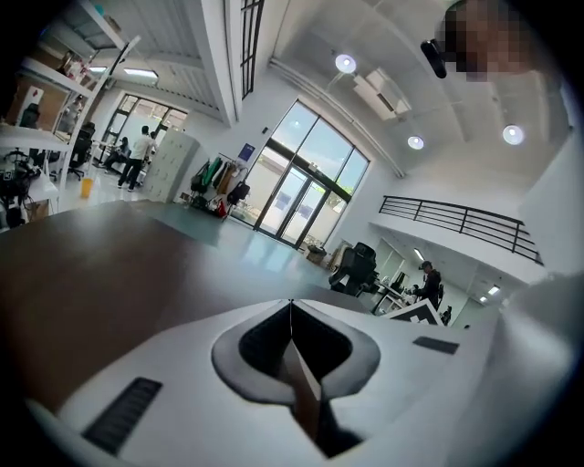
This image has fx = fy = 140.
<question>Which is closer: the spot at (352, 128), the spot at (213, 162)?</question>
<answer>the spot at (213, 162)</answer>
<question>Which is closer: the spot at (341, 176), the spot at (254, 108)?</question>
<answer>the spot at (254, 108)</answer>
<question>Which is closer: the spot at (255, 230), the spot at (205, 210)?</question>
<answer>the spot at (205, 210)</answer>
